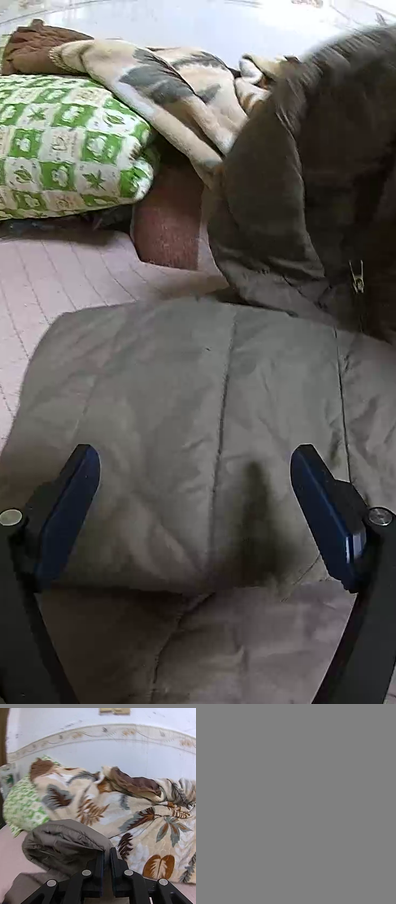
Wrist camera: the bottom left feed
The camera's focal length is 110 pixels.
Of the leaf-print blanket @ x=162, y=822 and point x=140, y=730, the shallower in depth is the leaf-print blanket @ x=162, y=822.
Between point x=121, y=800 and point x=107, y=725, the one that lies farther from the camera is point x=107, y=725.
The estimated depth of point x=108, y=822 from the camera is 0.403 metres.
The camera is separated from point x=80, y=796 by 0.450 metres.
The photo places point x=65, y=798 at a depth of 0.445 metres.
